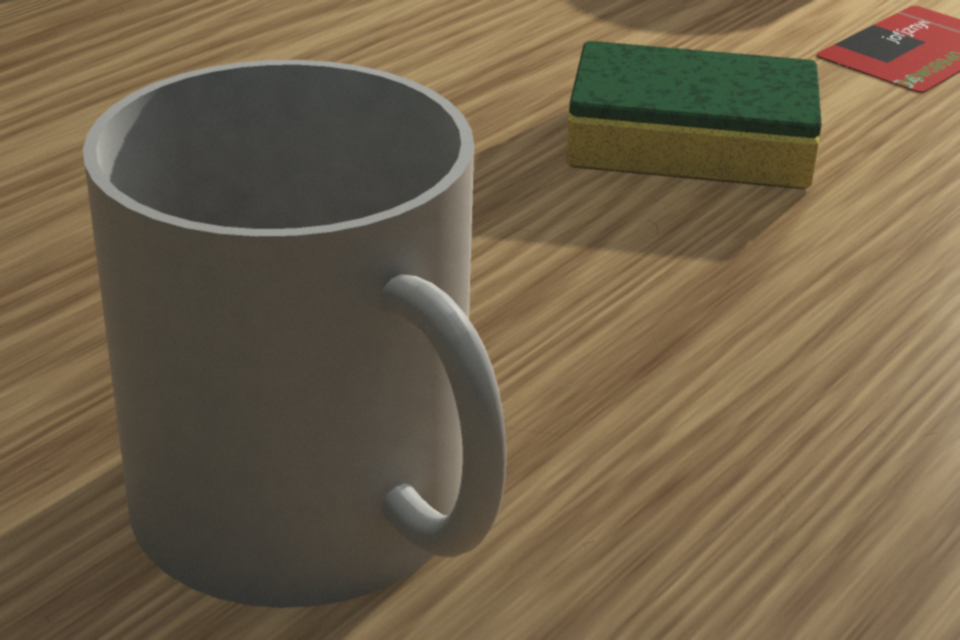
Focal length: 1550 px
In camera coordinates, the mug at (294, 331) has a depth of 34.3 centimetres.
In this photo, of the card at (903, 49) and the point at (585, 119), the more distant one is the card at (903, 49).
Along the camera's viewing axis, the point at (905, 129) is 62.6 centimetres out.
The camera is separated from the point at (240, 429) by 35.8 centimetres.
Of the point at (193, 383) and the sponge at (695, 114), the one sitting further away is the sponge at (695, 114).
Along the camera's viewing axis, the point at (733, 625) is 38.7 centimetres out.
The real-world distance between the sponge at (695, 114) and the card at (903, 49) is approximately 17.2 centimetres.
Relative to the camera, the point at (78, 512) sits at a depth of 41.6 centimetres.
